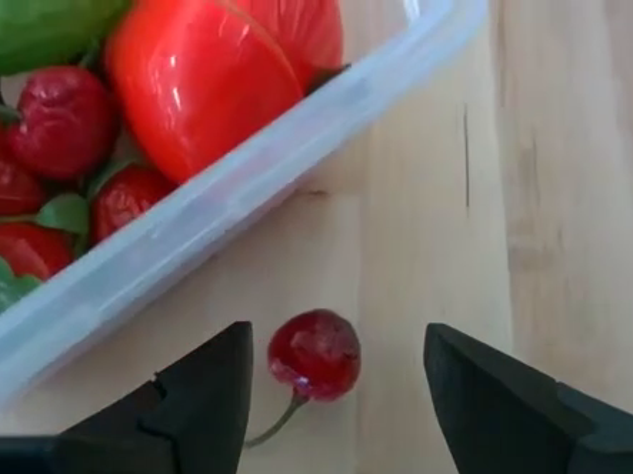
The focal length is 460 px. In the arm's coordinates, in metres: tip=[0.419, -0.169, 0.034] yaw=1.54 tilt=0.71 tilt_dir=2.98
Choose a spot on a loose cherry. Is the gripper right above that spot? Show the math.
Loose cherry: pixel (316, 354)
Going straight down, the gripper lands at: (336, 346)
Error right in the picture ≈ -0.005 m
Error up in the picture ≈ -0.001 m
Picture right, in the arm's axes = (cos(yaw), sin(yaw)) = (cos(1.54), sin(1.54)) = (0.031, 1.000)
Picture up, in the arm's axes = (-sin(yaw), cos(yaw)) = (-1.000, 0.031)
Move = error right × picture right + error up × picture up = -0.005 × (0.031, 1.000) + (-0.001) × (-1.000, 0.031) = (0.001, -0.005) m
New position = tip + move = (0.419, -0.169) + (0.001, -0.005) = (0.420, -0.174) m
Distance to move = √(0.001² + (-0.005)²) = 0.005 m
Lined up (within 0.02 m)? 0.005 < 0.02, so yes
